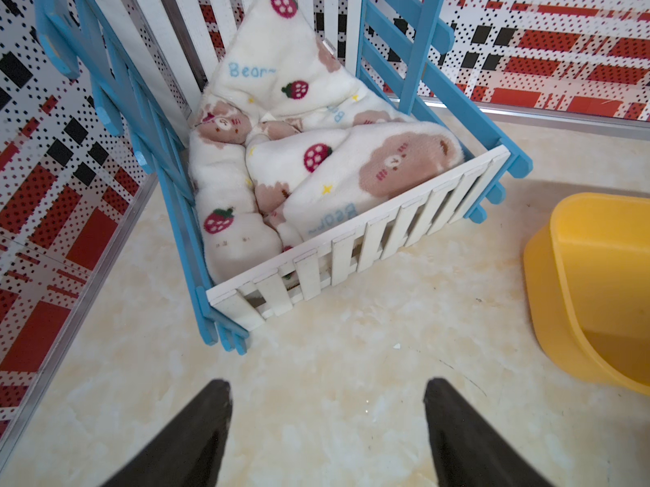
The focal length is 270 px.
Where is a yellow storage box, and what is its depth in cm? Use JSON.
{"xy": [616, 262], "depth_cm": 29.6}
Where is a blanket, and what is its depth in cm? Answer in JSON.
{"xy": [305, 149], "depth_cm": 28.1}
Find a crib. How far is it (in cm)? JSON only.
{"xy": [235, 307], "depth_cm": 20.9}
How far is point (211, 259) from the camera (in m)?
0.247
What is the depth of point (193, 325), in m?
0.281
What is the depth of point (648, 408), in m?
0.244
